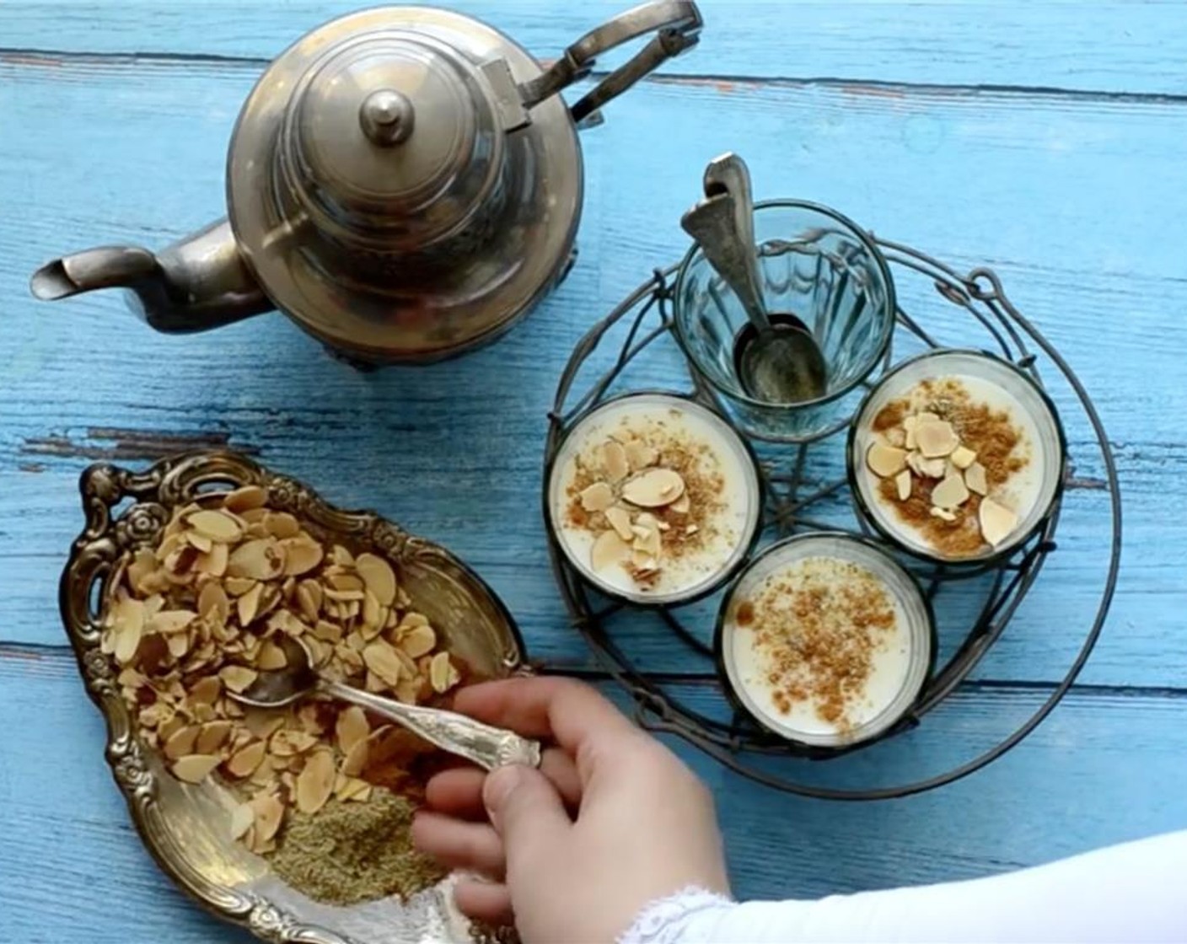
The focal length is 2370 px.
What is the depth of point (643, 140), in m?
0.84
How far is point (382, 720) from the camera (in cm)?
80.8
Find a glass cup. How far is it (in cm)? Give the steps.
Location: (802, 290)
Opposite edges: (732, 418), (848, 221)
Apparent span = √((848 - 732)² + (418 - 221)²) = 229 px
Actual span ≈ 7.7 cm
Depth = focal length × actual span / apparent span = 2370 × 7.7 / 229 = 79.7 cm
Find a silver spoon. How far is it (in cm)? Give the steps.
Location: (400, 712)
Opposite edges: (260, 673), (538, 758)
Apparent span = √((538 - 260)² + (758 - 673)²) = 291 px
Actual span ≈ 9.8 cm
Depth = focal length × actual span / apparent span = 2370 × 9.8 / 291 = 79.8 cm
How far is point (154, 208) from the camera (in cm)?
84.3
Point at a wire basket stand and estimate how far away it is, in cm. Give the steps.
Location: (802, 517)
Opposite edges: (573, 621), (1110, 450)
Apparent span = √((1110 - 573)² + (621 - 450)²) = 564 px
Actual span ≈ 19.4 cm
Depth = focal length × actual span / apparent span = 2370 × 19.4 / 564 = 81.5 cm
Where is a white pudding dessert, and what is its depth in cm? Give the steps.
Location: (825, 640)
Opposite edges: (747, 569), (904, 711)
Apparent span = √((904 - 747)² + (711 - 569)²) = 212 px
Actual span ≈ 6.9 cm
Depth = focal length × actual span / apparent span = 2370 × 6.9 / 212 = 77.1 cm
